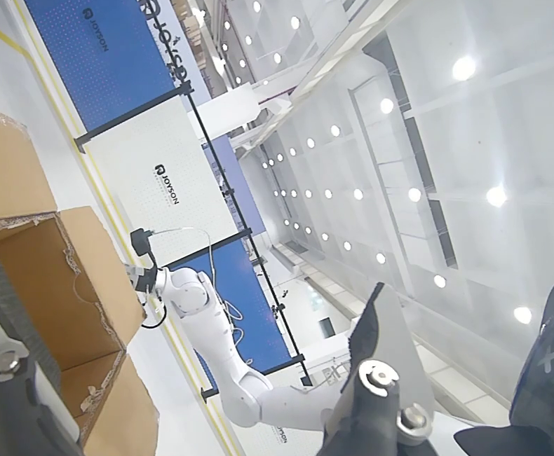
Question: Distance to the spot at pixel (451, 28) exceeds distance to the spot at pixel (175, 197) by how much (metres)?
Answer: About 1.55 m

Question: Need the closer of the spot at pixel (357, 153) and the spot at pixel (495, 349) to the camera.
Answer: The spot at pixel (495, 349)

Question: what depth is the spot at pixel (219, 261) at
(in metres)
Answer: About 3.26 m

Question: how far apart the spot at pixel (495, 349) and the spot at pixel (219, 261)
(in metres)
Answer: About 4.46 m

Question: So how far is the spot at pixel (175, 197) from the spot at pixel (361, 238) (metres)?
Answer: About 5.03 m

